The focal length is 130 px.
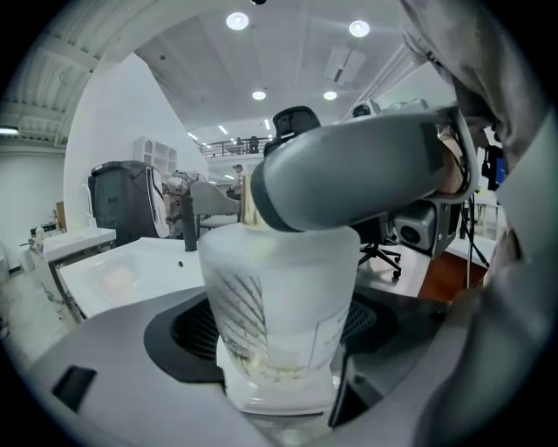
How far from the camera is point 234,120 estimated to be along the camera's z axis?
17.543 feet

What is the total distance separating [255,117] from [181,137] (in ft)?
13.157

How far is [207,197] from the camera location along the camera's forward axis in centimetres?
97.1

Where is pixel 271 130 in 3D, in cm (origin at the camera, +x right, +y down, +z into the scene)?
(-34.9, -445.3, 573.8)

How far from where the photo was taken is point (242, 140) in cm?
583.8

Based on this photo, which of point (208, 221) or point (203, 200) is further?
point (208, 221)

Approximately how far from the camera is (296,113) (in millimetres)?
642

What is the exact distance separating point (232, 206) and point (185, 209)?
0.718 meters

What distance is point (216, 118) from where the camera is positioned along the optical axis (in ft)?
16.675

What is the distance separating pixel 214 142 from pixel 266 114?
298.4 centimetres

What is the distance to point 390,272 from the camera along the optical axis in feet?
3.247

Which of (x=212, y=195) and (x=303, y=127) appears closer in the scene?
(x=303, y=127)

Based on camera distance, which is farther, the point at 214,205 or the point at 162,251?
the point at 214,205

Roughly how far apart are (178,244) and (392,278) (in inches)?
61.18

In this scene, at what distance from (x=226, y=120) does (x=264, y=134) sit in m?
2.045

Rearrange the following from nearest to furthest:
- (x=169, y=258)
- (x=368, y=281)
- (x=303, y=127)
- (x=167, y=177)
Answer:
(x=169, y=258), (x=303, y=127), (x=368, y=281), (x=167, y=177)

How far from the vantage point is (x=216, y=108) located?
471.8 cm

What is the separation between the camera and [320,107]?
15.645 feet

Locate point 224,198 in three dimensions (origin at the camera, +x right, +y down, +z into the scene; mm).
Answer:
(-439, -180, 1014)

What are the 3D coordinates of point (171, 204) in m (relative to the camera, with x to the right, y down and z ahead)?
(-2.147, -0.322, 2.197)

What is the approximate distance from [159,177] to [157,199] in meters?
0.260

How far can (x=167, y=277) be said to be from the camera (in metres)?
0.342

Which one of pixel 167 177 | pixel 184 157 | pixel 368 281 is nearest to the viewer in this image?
pixel 368 281
